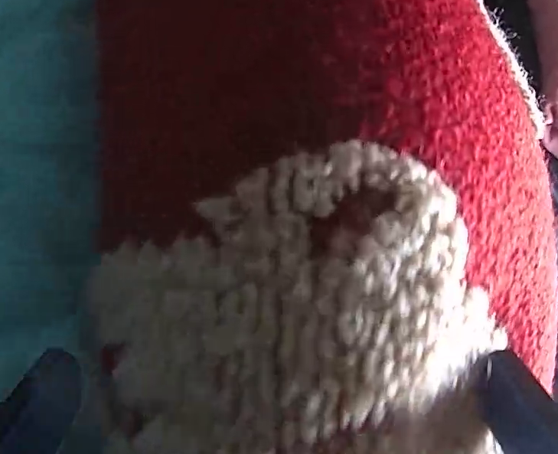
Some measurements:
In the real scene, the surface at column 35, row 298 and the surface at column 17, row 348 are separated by 0.6 in, point to point.
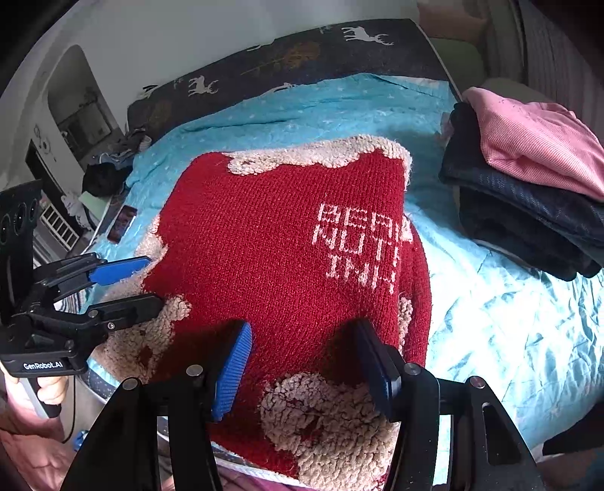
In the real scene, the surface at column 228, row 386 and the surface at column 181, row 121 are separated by 57.3 in, point to point.
